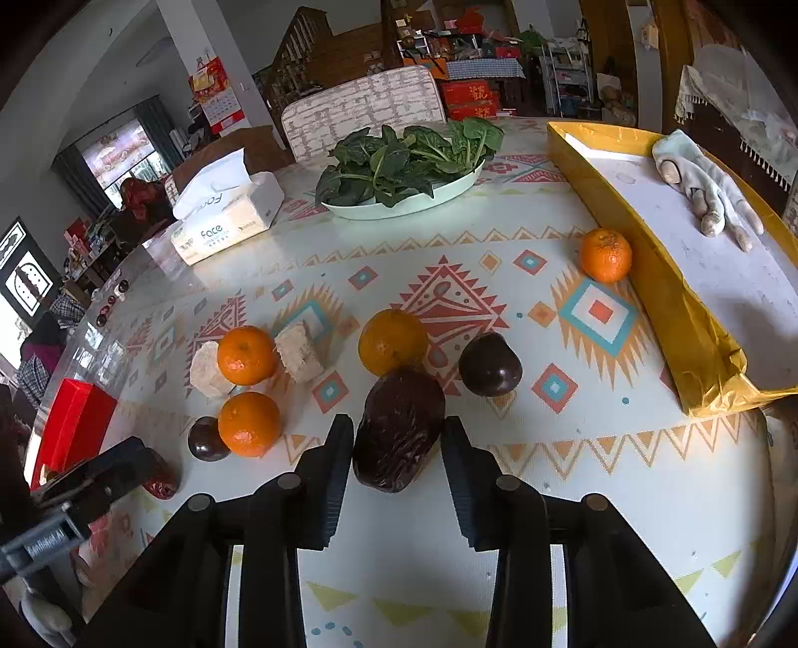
the larger dark red date located at column 399, row 428/the tissue pack located at column 224, row 214 farther from lens: the tissue pack
